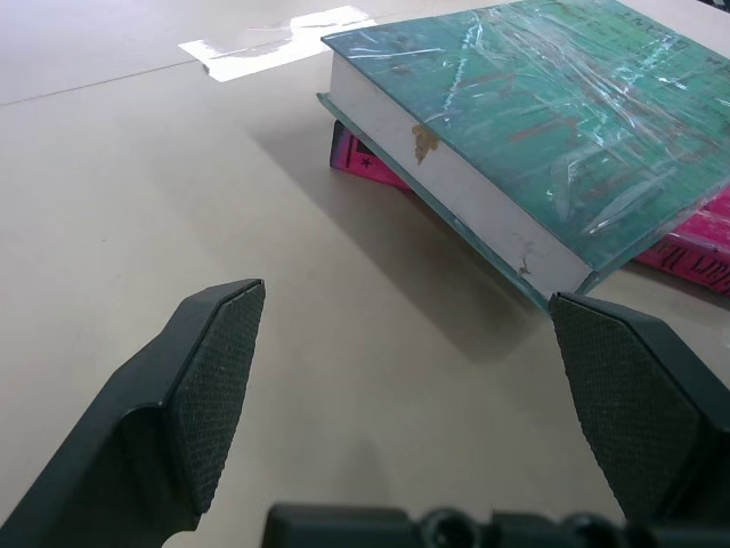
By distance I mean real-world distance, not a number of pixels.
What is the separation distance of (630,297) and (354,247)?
5.23 inches

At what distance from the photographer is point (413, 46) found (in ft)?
0.703

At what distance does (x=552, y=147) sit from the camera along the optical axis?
18.0cm

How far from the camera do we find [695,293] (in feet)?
0.716

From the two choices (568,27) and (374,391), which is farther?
(568,27)

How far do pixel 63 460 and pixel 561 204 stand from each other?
157 millimetres

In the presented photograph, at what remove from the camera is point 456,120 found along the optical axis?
0.594 feet

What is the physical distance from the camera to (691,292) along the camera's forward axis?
0.219m

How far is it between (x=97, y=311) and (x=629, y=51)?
11.80 inches

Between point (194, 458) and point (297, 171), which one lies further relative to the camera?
point (297, 171)

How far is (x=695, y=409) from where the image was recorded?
0.060m

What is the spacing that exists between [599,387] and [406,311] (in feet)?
0.344

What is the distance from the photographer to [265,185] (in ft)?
0.722

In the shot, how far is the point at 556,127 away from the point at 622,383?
14.6 centimetres

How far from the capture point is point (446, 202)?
0.184 metres

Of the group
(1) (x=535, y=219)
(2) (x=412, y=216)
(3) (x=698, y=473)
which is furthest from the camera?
(2) (x=412, y=216)

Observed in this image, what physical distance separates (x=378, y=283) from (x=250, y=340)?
0.341ft

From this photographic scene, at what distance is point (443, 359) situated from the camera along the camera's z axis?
171 millimetres

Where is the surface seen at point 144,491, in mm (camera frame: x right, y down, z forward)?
(-30, 29, 60)

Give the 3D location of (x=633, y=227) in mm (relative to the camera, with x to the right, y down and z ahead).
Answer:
(95, -17, 158)

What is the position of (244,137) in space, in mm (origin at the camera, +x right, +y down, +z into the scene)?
(-64, -74, 241)

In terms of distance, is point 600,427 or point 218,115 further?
point 218,115

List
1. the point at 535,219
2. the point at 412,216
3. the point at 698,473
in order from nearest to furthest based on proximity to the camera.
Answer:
the point at 698,473, the point at 535,219, the point at 412,216
